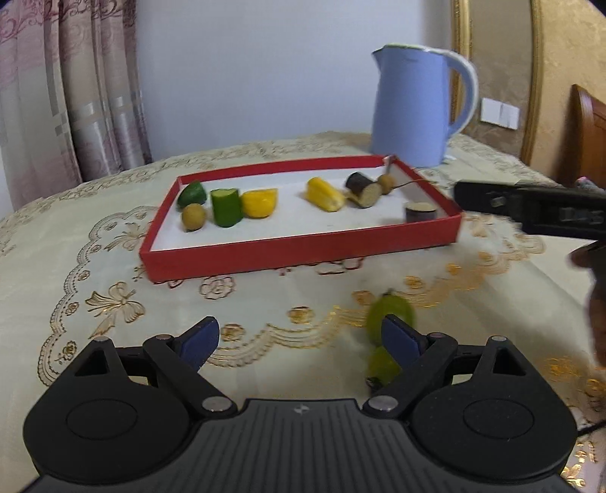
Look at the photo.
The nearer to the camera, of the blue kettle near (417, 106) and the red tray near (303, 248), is the red tray.
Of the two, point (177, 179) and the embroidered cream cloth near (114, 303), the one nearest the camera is the embroidered cream cloth near (114, 303).
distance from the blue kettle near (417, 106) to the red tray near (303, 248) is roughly 375mm
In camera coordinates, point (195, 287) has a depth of 234mm.
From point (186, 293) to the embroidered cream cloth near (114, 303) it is 74mm.
